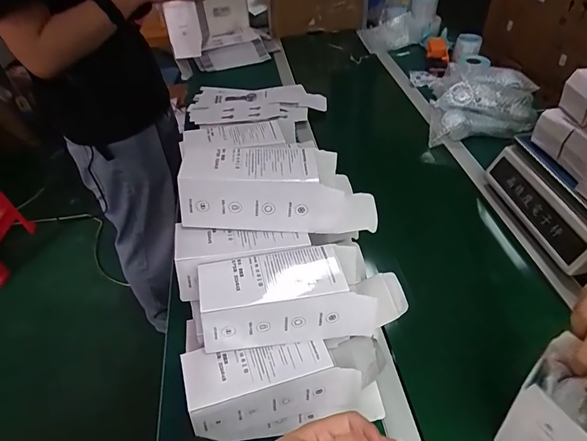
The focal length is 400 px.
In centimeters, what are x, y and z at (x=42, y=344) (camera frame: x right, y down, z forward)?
(-111.0, 54.8, 176.8)

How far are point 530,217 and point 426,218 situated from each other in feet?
1.00

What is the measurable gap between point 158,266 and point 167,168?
0.32 m

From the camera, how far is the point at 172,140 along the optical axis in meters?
1.08

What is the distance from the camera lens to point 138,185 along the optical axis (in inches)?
42.21

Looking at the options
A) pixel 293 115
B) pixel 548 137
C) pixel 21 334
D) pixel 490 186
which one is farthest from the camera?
pixel 21 334

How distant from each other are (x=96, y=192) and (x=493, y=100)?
100.6cm

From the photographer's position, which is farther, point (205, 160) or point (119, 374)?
point (119, 374)

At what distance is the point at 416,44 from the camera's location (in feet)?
4.48

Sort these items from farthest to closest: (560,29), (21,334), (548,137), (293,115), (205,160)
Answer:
(21,334) > (560,29) > (293,115) > (548,137) > (205,160)

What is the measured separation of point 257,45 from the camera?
1.33 meters

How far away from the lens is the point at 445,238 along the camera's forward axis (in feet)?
3.33

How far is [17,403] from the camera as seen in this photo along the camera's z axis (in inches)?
68.71

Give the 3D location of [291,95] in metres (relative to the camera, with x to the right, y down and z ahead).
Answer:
(-0.007, -0.343, 1.094)

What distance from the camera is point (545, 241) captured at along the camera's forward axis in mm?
702

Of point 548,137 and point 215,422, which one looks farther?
point 548,137

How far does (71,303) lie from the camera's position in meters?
1.76

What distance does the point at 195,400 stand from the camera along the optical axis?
412mm

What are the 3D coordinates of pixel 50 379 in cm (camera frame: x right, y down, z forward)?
(-109.0, 71.2, 179.2)

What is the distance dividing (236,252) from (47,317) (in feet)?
5.51

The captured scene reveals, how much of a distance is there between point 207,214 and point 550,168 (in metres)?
0.65

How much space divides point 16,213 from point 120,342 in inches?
29.62

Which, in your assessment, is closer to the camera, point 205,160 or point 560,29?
point 205,160
